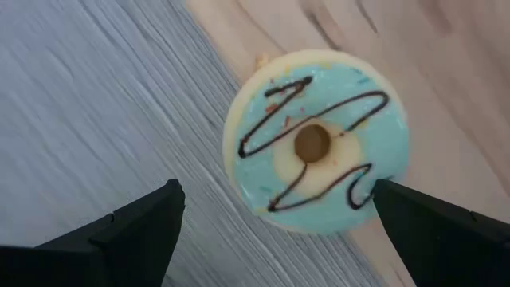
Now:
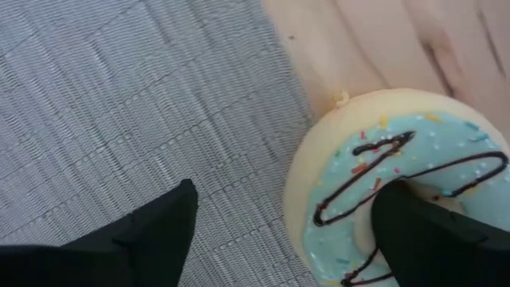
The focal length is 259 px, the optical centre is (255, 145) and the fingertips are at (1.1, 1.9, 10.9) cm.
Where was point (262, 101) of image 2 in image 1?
[196, 80]
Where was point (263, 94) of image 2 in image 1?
[195, 75]
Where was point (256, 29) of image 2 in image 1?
[178, 17]
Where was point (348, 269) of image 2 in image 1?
[271, 196]
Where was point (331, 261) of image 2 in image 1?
[257, 189]
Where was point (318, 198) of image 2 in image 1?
[241, 134]
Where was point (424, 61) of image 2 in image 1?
[312, 30]
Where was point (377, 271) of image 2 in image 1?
[297, 197]
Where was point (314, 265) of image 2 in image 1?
[244, 195]
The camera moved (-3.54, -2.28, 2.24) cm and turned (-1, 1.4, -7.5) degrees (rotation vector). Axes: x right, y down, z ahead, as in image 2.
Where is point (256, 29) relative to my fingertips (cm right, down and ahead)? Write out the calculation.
Match in image 1: (178, 17)
Lens distortion: small
Corrected for the turn = (178, 17) rotated by (1, -1.4, 7.5) degrees = (188, 1)
Parallax in x = 188 - 256 = -68 px
Pixels from centre = 188 - 255 = -67 px
Depth = (focal length * move right - pixels from centre * move ahead) / parallax = (259 * (-3.54) - (-67) * 2.24) / (-68) = (-916.86 - (-150.08)) / (-68) = -766.78 / (-68) = 11.3 cm
Right of the camera = (x - centre x) * depth / focal length = (256 - 255) * 11.3 / 259 = 0.0 cm
Down from the camera = (y - centre y) * depth / focal length = (29 - 145) * 11.3 / 259 = -5.1 cm
From the fingertips = (right, down, depth) - fingertips = (0.0, -5.1, 11.3) - (1.1, 1.9, 10.9) = (-1.1, -7.0, 0.4) cm
Would closing now pinch that exact spot? no
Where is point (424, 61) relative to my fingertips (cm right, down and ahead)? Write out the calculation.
Match in image 1: (312, 30)
Lens distortion: small
Corrected for the turn = (312, 30) rotated by (1, -1.4, 7.5) degrees = (321, 33)
Parallax in x = 321 - 424 = -103 px
Pixels from centre = 321 - 255 = 66 px
Depth = (focal length * move right - pixels from centre * move ahead) / parallax = (259 * (-3.54) - 66 * 2.24) / (-103) = (-916.86 - 147.84) / (-103) = -1064.7 / (-103) = 10.3 cm
Right of the camera = (x - centre x) * depth / focal length = (424 - 255) * 10.3 / 259 = 6.7 cm
Down from the camera = (y - centre y) * depth / focal length = (61 - 145) * 10.3 / 259 = -3.3 cm
From the fingertips = (right, down, depth) - fingertips = (6.7, -3.3, 10.3) - (1.1, 1.9, 10.9) = (5.6, -5.2, -0.6) cm
Would closing now pinch that exact spot? no
